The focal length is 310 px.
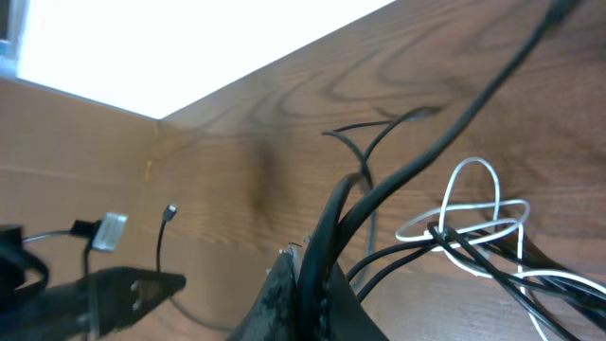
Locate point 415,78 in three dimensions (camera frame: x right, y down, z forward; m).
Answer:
(0.139, -0.110, 0.371)

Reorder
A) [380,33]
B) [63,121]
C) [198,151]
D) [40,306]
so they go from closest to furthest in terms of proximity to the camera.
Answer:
[40,306] < [380,33] < [198,151] < [63,121]

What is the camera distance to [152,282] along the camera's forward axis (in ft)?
1.181

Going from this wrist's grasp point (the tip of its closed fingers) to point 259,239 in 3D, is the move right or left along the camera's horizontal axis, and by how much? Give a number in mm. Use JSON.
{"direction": "left", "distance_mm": 67}

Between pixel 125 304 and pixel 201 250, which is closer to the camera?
pixel 125 304

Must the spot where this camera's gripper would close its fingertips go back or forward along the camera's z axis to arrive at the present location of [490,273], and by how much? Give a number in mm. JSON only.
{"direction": "forward", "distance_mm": 178}

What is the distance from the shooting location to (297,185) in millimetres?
478

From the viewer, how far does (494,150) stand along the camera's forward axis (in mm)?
295

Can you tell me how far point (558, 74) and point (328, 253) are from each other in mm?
309

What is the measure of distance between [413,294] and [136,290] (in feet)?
1.001

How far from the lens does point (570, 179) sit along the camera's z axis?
0.826ft

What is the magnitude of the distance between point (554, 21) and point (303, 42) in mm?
347

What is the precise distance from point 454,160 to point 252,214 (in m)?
0.344

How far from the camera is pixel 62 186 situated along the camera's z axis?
0.815m

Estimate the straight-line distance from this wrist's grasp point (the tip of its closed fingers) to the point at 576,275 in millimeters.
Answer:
262

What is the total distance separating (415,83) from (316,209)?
211 millimetres

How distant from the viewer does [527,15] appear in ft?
0.976

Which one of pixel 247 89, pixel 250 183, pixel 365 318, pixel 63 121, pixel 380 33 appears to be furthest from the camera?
pixel 63 121

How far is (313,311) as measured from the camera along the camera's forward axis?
73 mm

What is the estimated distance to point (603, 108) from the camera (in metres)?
0.246

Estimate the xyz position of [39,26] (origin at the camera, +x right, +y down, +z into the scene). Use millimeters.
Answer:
(-477, -260, 556)

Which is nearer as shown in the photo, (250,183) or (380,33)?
(380,33)

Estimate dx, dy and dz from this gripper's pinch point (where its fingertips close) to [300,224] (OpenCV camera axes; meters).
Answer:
(0.001, 0.048, 0.362)

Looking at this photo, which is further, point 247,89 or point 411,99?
point 247,89

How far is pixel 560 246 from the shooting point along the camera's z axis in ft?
0.815

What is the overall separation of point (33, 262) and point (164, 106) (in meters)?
0.639

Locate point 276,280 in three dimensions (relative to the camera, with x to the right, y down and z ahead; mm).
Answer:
(-6, 28, 76)
